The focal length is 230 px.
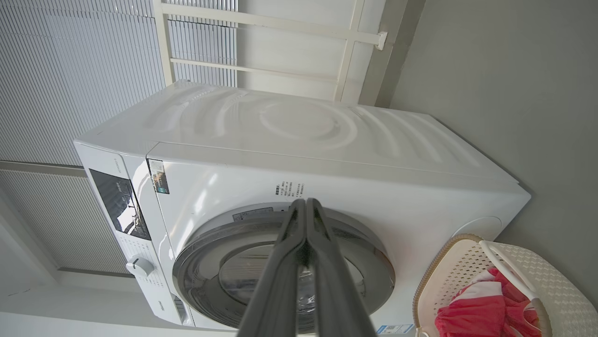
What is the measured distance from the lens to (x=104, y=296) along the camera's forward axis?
5.629 feet

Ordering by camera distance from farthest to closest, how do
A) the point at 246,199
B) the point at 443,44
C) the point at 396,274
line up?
the point at 443,44 > the point at 396,274 > the point at 246,199

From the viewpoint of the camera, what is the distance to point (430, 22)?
30.49 inches

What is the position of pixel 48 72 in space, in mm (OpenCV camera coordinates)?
(-1203, -455, 1043)

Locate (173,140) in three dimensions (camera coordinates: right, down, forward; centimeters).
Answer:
(-20.5, -4.4, 37.7)

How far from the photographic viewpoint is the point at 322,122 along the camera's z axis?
523 millimetres

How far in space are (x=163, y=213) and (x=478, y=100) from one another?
715mm

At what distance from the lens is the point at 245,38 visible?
0.97 metres

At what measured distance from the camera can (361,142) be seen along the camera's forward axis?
0.46 metres

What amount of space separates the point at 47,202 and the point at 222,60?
1.54 meters

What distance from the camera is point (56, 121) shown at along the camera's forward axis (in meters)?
1.17

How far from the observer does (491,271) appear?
0.42m

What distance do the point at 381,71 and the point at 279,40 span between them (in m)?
0.45

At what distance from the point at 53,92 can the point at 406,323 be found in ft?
5.89

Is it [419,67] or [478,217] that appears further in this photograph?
[419,67]

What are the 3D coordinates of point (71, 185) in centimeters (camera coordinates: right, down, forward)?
(-139.8, 11.0, 136.7)

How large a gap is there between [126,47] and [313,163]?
44.67 inches

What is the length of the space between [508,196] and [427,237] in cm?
14.8

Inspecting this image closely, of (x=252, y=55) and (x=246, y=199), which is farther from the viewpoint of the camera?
(x=252, y=55)

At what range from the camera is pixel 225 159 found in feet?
1.16

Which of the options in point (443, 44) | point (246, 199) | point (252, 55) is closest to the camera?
point (246, 199)

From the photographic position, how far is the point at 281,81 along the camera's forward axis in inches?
42.33
